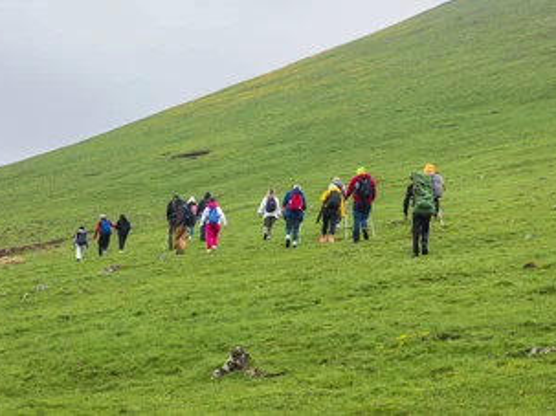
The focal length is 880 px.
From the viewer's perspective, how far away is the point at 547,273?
23.3 metres

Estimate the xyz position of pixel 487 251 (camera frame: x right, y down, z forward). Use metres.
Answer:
(6.50, 1.37, 27.55)

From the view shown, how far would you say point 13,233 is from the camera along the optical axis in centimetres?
6318

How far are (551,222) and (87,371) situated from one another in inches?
702

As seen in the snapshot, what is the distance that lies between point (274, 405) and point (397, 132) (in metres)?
57.9

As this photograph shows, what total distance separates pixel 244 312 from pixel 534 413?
11.2m

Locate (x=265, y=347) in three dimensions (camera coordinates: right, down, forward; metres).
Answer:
(-0.31, 3.30, 20.78)

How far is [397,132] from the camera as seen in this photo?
7304 cm

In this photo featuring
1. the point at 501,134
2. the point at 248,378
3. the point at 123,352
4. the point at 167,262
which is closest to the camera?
the point at 248,378

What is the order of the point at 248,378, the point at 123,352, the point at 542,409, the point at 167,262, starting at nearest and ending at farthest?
the point at 542,409, the point at 248,378, the point at 123,352, the point at 167,262

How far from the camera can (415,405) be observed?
15.7m

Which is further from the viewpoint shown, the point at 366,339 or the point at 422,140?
the point at 422,140

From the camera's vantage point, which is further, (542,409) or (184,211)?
(184,211)

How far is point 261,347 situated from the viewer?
2084cm

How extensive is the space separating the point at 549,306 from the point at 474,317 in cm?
170

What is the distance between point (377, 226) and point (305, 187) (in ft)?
70.2

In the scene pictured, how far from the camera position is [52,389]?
822 inches

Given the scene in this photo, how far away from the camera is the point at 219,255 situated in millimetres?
35904

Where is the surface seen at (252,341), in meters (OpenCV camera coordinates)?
(-0.63, 3.27, 21.38)

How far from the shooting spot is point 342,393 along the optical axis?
17.0 meters

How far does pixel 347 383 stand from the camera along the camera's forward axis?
1756 cm

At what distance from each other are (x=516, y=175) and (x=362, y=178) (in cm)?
1899

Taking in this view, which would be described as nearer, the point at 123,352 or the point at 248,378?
the point at 248,378
